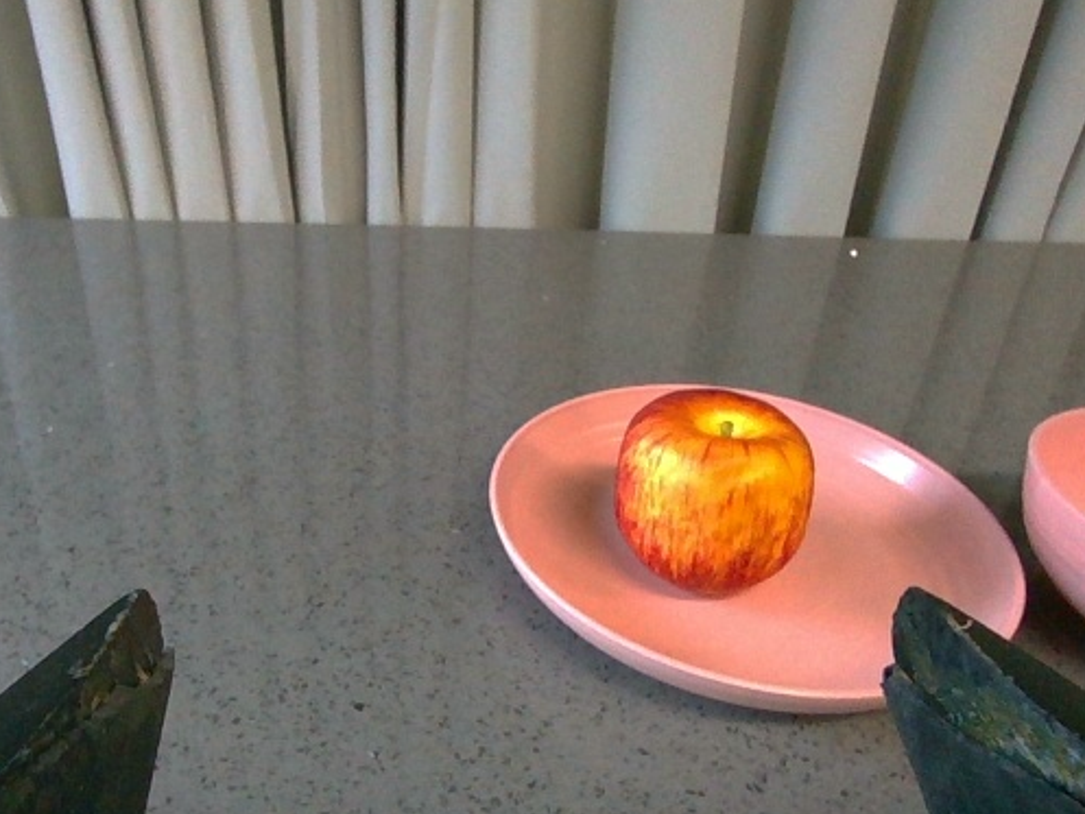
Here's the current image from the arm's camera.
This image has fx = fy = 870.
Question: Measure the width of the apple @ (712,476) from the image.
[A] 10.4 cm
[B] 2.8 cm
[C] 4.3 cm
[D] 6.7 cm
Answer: [D] 6.7 cm

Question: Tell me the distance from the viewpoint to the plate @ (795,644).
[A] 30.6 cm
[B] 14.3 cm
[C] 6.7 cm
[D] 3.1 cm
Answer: [A] 30.6 cm

